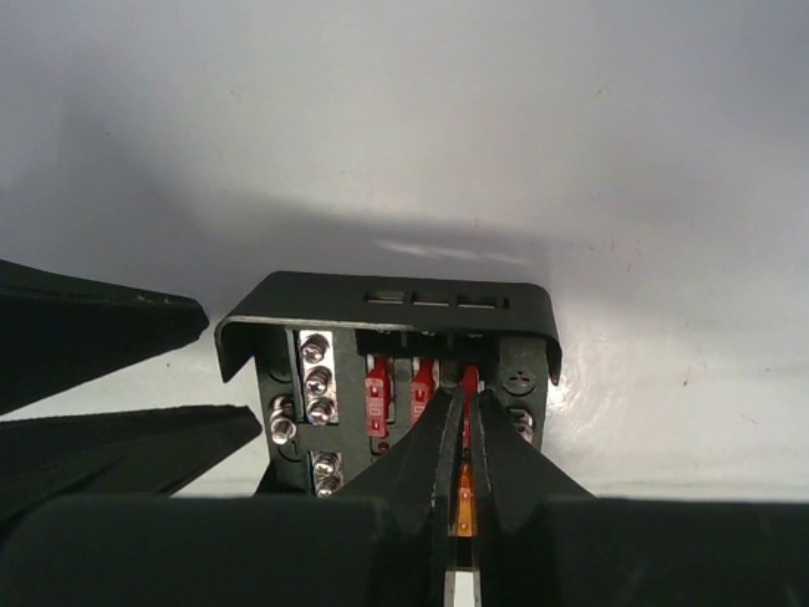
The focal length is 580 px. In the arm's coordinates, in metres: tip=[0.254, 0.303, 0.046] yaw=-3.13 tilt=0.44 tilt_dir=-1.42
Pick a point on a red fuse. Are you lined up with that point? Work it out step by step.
Red fuse: pixel (377, 379)
Where the gripper would land: (458, 378)
Offset right in the picture ≈ -0.021 m
Offset up in the picture ≈ 0.003 m
Picture right, in the arm's axes = (cos(yaw), sin(yaw)) = (cos(-3.13), sin(-3.13)) = (-1.000, -0.012)
Picture up, in the arm's axes = (-sin(yaw), cos(yaw)) = (0.012, -1.000)
Move = offset right × picture right + offset up × picture up = -0.021 × (-1.000, -0.012) + 0.003 × (0.012, -1.000) = (0.021, -0.003) m
Goal = tip + move = (0.254, 0.303) + (0.021, -0.003) = (0.275, 0.300) m
Distance to move = √(0.021² + (-0.003)²) = 0.021 m
Lined up (within 0.02 m)? 0.021 ≥ 0.02, so no
